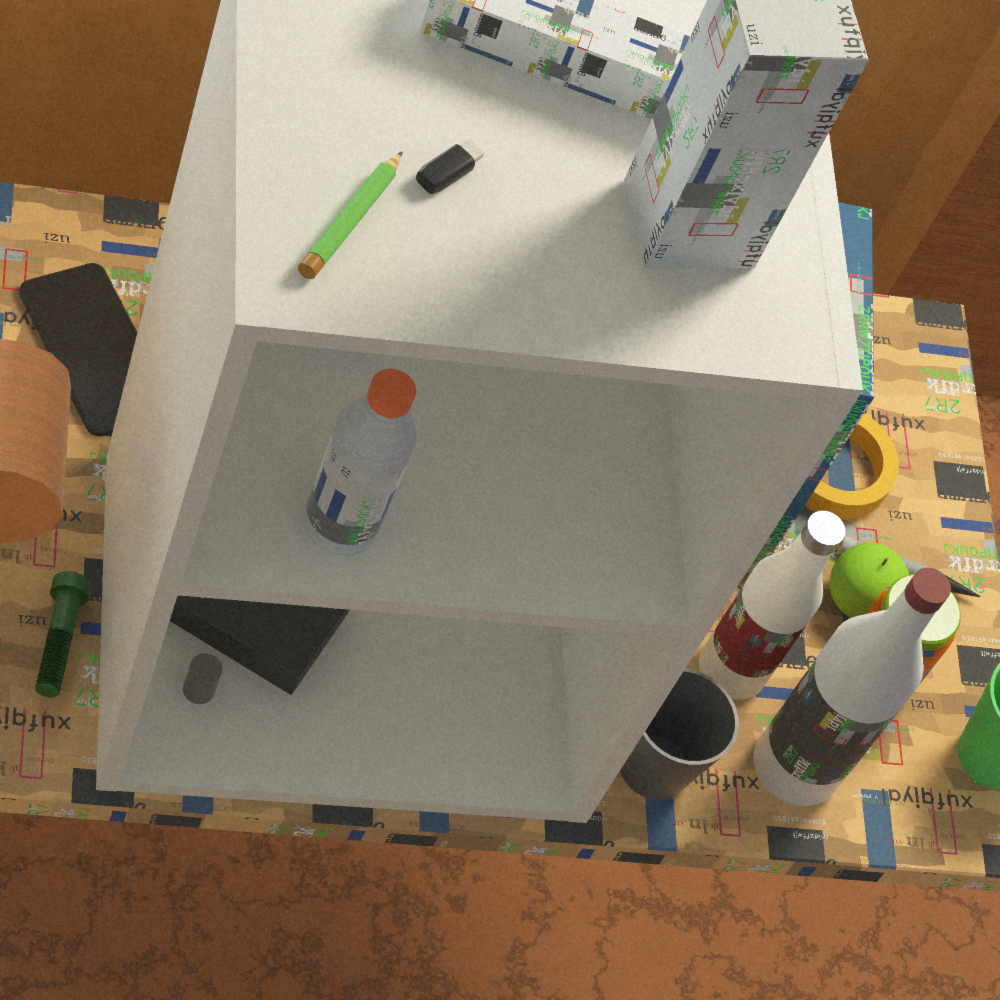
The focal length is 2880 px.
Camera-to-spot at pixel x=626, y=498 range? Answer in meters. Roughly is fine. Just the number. 2.1
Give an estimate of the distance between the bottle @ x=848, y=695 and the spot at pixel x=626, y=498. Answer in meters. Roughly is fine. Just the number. 0.3
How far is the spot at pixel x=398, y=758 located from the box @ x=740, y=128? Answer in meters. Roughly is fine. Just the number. 0.8
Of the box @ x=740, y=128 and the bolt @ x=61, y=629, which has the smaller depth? box
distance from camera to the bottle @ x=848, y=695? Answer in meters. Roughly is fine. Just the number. 2.2
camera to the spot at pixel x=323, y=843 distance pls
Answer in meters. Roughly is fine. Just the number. 3.2
